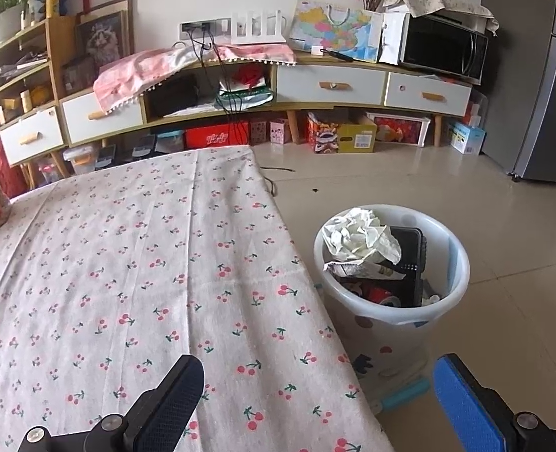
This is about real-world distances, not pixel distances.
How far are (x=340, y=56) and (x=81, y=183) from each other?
110.7 cm

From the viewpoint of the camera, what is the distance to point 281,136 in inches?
54.01

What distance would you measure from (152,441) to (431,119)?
5.466 feet

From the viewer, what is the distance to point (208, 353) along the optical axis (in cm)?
22.4

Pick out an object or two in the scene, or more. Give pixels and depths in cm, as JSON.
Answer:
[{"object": "pale blue round trash bin", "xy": [392, 316], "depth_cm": 26.8}]

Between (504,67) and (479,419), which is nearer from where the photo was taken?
(479,419)

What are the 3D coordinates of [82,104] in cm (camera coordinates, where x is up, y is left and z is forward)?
(53.2, 82.3, 103.4)

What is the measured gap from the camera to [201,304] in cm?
26.5

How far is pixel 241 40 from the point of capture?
1170mm

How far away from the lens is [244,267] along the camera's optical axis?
0.309 m

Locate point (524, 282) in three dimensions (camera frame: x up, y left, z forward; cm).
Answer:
(-13.9, -71.1, 68.1)

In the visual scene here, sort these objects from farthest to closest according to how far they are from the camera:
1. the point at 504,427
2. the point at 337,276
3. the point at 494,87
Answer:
the point at 494,87 > the point at 337,276 > the point at 504,427

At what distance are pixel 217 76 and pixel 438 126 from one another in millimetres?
1096

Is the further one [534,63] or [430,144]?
[430,144]

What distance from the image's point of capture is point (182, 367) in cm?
9.3

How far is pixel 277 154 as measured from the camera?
1.291 metres

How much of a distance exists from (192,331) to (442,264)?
0.321 meters

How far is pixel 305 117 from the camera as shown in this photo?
1.321m
